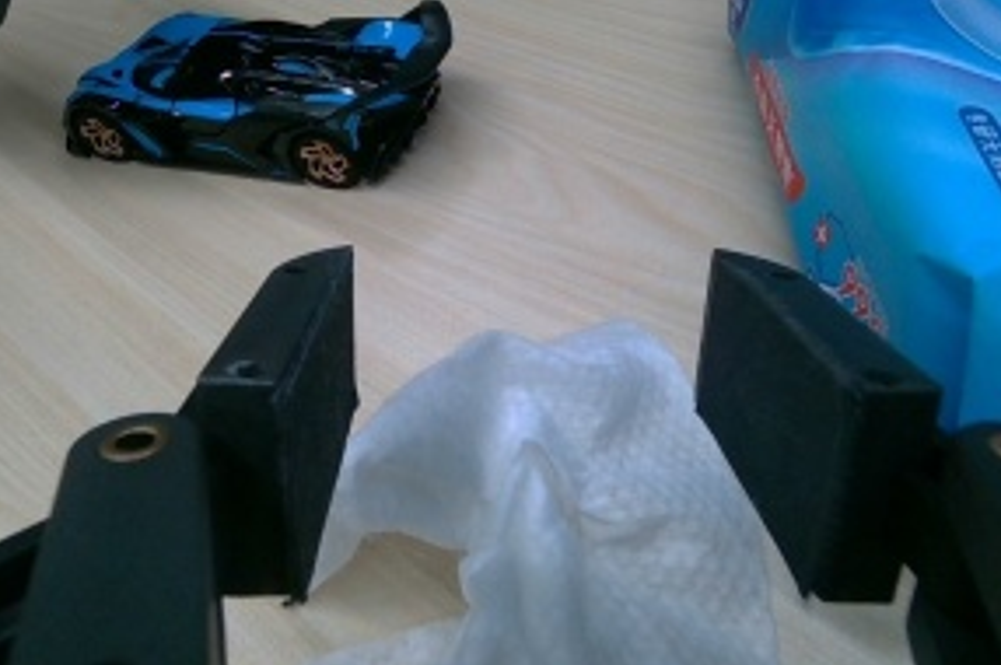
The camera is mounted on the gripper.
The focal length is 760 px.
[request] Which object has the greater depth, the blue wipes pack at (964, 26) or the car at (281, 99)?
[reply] The car.
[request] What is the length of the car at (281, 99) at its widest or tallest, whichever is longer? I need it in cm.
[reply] 13.2 centimetres.
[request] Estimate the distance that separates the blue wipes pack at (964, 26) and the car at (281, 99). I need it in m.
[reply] 0.179 metres.
